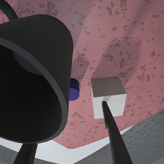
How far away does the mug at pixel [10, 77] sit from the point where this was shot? 12.8 cm
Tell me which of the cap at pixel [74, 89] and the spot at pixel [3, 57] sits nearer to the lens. the spot at pixel [3, 57]
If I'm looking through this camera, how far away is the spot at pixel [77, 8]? 12.2 cm
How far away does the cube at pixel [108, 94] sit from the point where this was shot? 14.4 cm
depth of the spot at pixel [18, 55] 14.6 cm
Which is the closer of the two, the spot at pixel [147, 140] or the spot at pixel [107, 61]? the spot at pixel [107, 61]
